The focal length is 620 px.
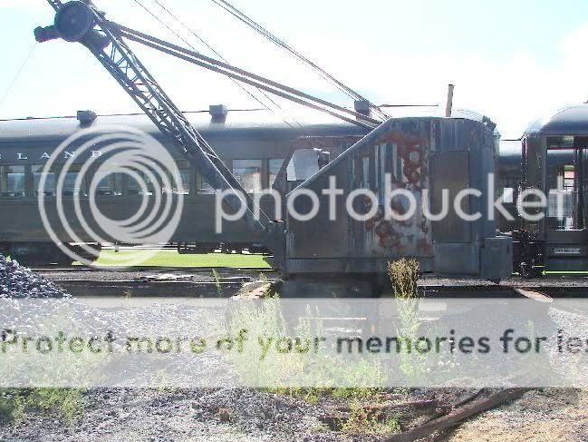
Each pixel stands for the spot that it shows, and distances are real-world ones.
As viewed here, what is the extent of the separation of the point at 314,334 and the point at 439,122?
2859mm

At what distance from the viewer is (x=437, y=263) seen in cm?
733

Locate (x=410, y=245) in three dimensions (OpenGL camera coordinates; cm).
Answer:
(138, -29, -732)

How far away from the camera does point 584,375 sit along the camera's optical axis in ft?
20.2

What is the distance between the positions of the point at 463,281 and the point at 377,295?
478 centimetres

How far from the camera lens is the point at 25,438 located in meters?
4.91

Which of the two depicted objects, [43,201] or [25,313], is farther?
[43,201]

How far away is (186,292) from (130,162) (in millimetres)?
6174

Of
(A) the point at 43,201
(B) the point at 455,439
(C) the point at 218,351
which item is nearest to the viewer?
(B) the point at 455,439

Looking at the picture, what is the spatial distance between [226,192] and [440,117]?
12.3 ft

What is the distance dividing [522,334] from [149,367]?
428 centimetres

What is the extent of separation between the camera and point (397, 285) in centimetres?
731

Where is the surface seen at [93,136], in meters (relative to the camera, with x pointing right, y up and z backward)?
(-5.31, 2.24, -16.74)

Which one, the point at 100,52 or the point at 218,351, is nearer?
the point at 218,351

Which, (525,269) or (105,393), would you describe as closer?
(105,393)

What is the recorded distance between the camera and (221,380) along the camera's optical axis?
238 inches

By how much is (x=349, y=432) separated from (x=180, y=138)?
277 inches

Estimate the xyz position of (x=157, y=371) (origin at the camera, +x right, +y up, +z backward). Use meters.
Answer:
(-1.39, -1.53, -6.39)

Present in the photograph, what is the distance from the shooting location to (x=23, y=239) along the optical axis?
56.2 ft

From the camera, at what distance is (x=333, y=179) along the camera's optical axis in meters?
7.31

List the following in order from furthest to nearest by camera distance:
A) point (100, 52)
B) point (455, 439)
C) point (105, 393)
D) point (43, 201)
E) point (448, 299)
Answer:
point (43, 201) → point (100, 52) → point (448, 299) → point (105, 393) → point (455, 439)

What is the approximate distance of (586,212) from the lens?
12.3 m

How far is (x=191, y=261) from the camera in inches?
727
